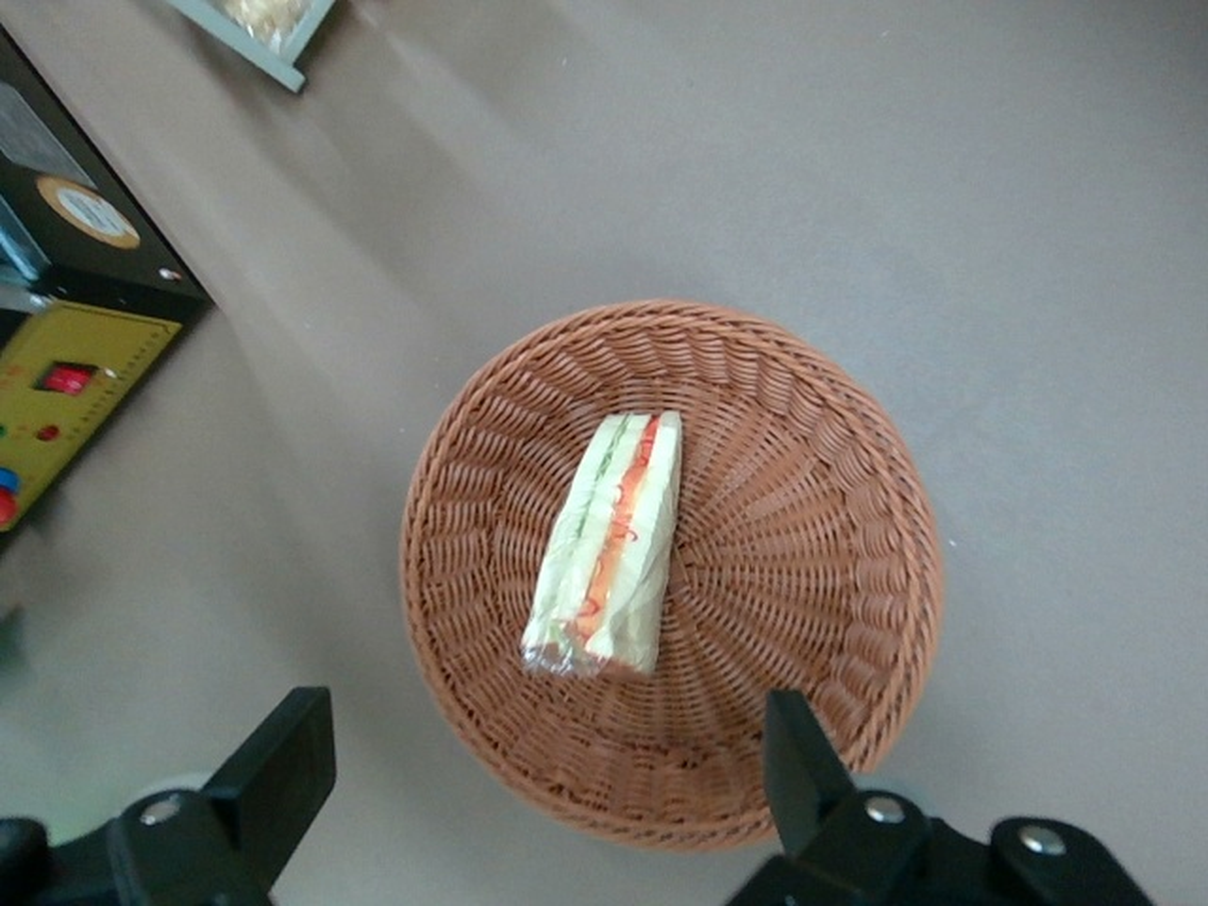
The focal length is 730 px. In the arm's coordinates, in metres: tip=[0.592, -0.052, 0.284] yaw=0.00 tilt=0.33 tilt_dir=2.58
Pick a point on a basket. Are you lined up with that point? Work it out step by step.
Basket: pixel (806, 584)
Spot straight below the gripper: (714, 555)
Offset right in the image ≈ 0.051 m
Offset up in the image ≈ -0.015 m
Image right, in the arm's axes = (cos(yaw), sin(yaw)) = (cos(0.00), sin(0.00)) = (1.000, 0.000)
Image up, in the arm's axes = (-sin(yaw), cos(yaw)) = (0.000, 1.000)
Move = offset right · image right + offset up · image up = 0.051 · (1.000, 0.000) + (-0.015) · (0.000, 1.000) = (0.051, -0.015) m
Target = tip + move = (0.592, -0.052) + (0.051, -0.015) = (0.643, -0.067) m
Length of the move = √(0.051² + (-0.015)²) = 0.053 m
Lined up (within 0.02 m)? 0.053 ≥ 0.02, so no
